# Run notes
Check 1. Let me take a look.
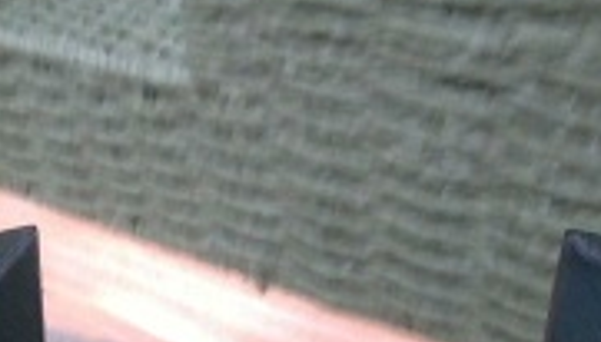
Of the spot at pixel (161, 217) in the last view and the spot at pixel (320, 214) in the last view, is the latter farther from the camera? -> No
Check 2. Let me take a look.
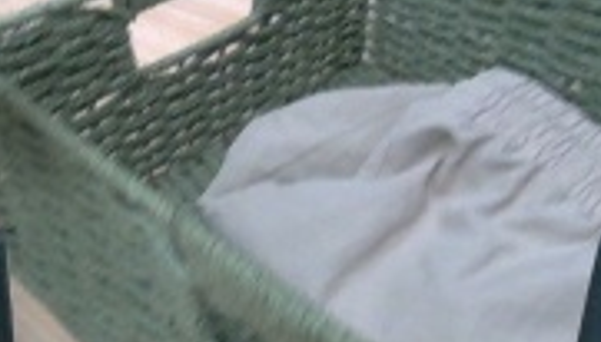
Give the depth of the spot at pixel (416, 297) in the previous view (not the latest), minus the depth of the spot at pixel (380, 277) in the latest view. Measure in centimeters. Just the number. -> -11.1
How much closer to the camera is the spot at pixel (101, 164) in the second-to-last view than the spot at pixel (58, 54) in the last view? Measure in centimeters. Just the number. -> 8.6
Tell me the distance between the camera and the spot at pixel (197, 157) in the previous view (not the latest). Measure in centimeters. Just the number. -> 20.0
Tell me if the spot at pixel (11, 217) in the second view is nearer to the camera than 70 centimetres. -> Yes
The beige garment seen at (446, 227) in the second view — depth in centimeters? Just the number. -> 31.8
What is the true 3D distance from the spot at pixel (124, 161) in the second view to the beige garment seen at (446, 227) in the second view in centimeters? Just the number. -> 16.1
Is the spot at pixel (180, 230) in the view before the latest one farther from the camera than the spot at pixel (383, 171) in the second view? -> No
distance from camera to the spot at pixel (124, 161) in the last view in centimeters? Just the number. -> 36.3
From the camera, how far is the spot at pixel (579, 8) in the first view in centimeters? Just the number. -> 12.9
